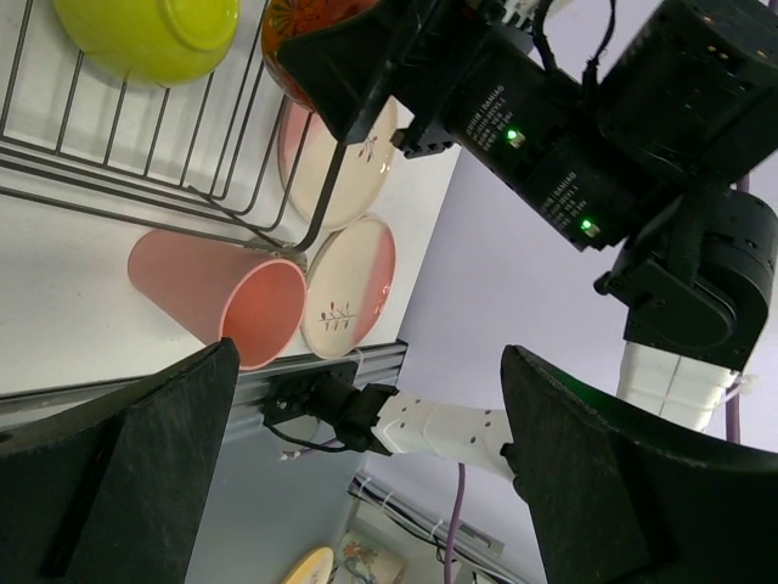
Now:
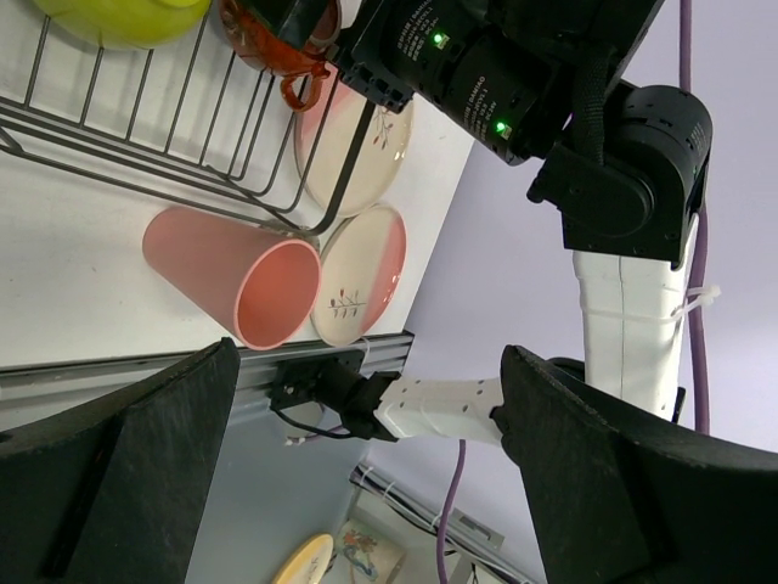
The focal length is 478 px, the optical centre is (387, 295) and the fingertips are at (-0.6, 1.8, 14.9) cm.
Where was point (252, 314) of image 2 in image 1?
[238, 333]
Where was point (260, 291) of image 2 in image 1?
[245, 311]
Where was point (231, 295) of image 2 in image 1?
[216, 315]
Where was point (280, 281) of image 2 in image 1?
[265, 300]
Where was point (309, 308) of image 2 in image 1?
[296, 326]
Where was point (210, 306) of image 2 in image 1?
[195, 326]
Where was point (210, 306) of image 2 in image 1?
[195, 326]
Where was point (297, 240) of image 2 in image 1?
[280, 259]
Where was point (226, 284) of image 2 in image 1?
[211, 304]
